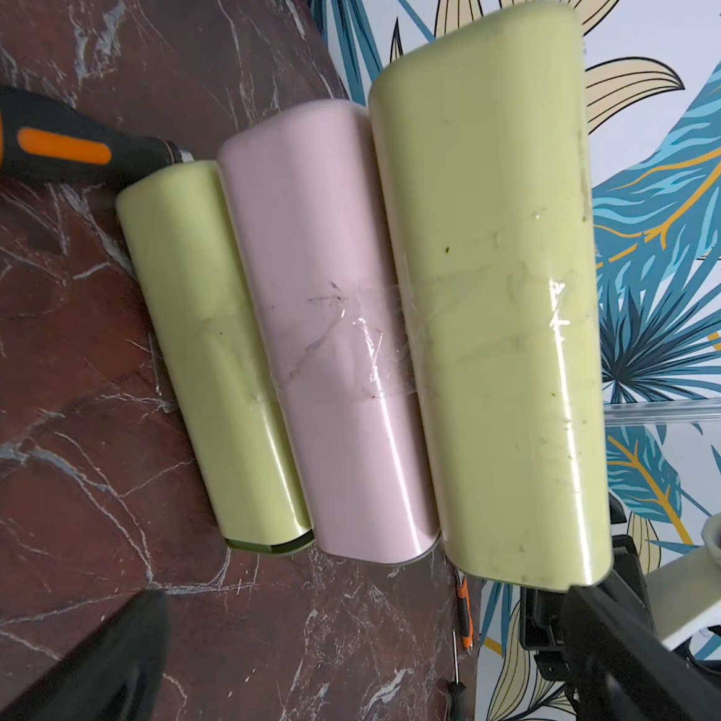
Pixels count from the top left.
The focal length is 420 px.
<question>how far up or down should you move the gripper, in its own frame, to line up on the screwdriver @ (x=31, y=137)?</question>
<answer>You'd move 9.1 centimeters up.</answer>
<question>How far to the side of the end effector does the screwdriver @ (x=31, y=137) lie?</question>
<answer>Estimate: 13.7 centimeters left.</answer>
